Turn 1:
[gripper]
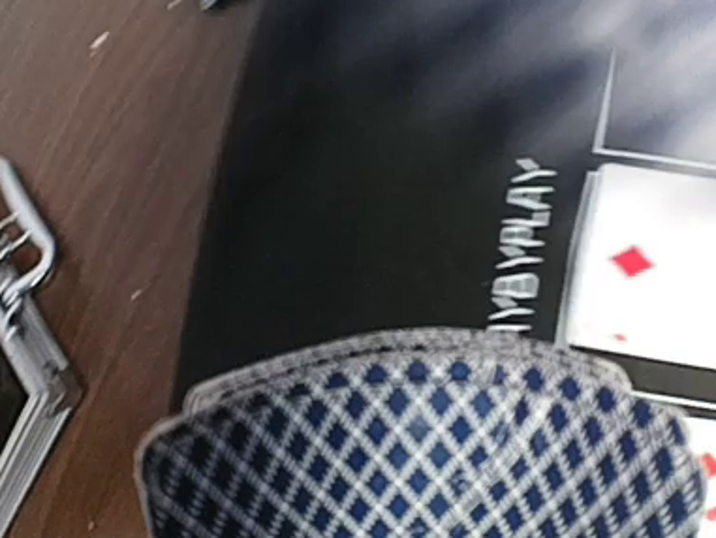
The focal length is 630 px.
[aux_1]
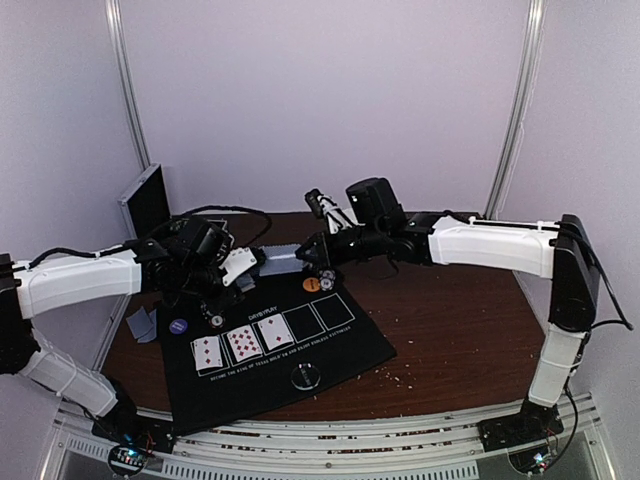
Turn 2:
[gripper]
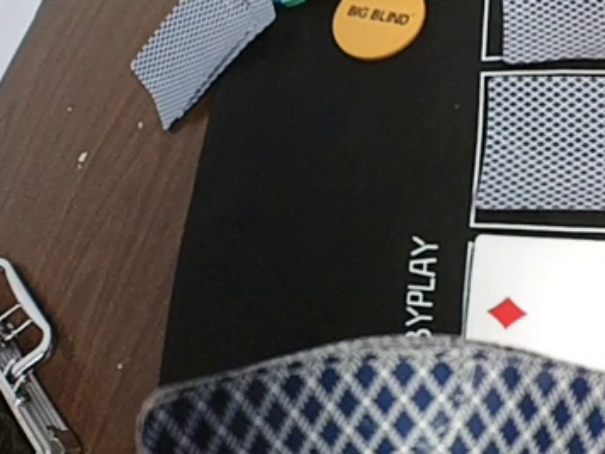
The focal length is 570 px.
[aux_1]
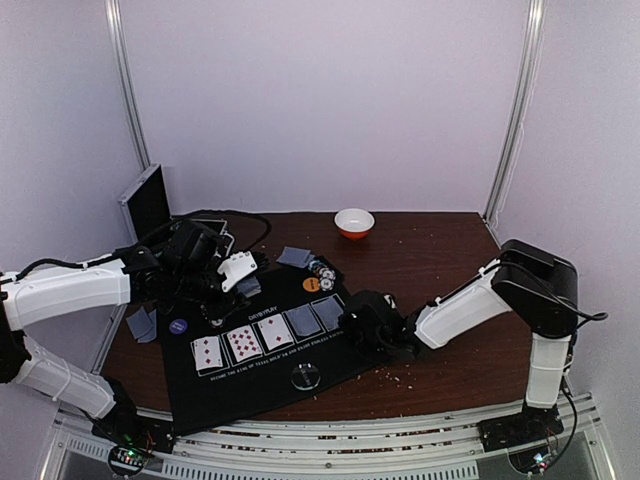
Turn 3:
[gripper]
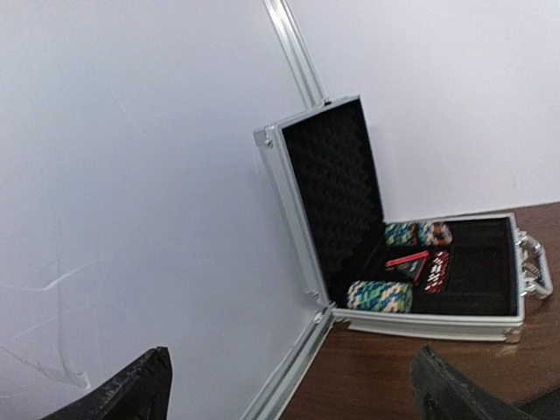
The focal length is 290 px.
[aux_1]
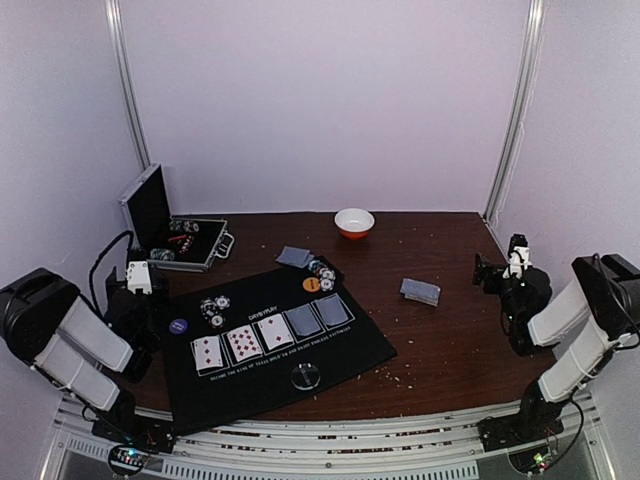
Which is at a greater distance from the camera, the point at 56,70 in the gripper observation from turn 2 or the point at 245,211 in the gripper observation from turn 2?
I think the point at 56,70 in the gripper observation from turn 2.
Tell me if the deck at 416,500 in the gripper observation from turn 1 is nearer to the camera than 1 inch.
no
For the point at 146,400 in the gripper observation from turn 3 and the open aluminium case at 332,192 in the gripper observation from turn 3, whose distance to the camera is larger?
The open aluminium case at 332,192 in the gripper observation from turn 3 is further away.
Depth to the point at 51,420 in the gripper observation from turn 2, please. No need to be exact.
I'd estimate 13 inches.
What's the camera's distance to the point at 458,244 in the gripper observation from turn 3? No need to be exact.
About 14 inches.
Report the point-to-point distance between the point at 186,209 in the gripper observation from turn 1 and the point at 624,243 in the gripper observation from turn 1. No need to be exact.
Just about 7 inches.
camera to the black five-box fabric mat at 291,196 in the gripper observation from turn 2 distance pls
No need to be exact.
Estimated at 11 inches.
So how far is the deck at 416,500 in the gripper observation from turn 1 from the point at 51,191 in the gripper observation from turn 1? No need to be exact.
Somewhere around 12 inches.
